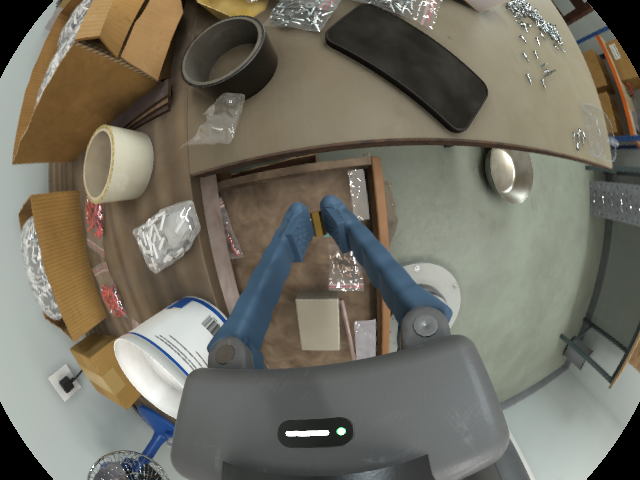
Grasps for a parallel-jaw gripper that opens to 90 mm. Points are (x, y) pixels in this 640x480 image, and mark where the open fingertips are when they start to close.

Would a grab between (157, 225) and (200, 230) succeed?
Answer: No

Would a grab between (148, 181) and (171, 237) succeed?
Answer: No

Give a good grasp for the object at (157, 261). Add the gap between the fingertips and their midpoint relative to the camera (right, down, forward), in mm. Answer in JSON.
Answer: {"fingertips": [[156, 205], [181, 265]], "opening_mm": 74, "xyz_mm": [-167, -5, 197]}

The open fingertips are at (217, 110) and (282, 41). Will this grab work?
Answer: Yes

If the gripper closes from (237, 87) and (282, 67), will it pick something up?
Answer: No

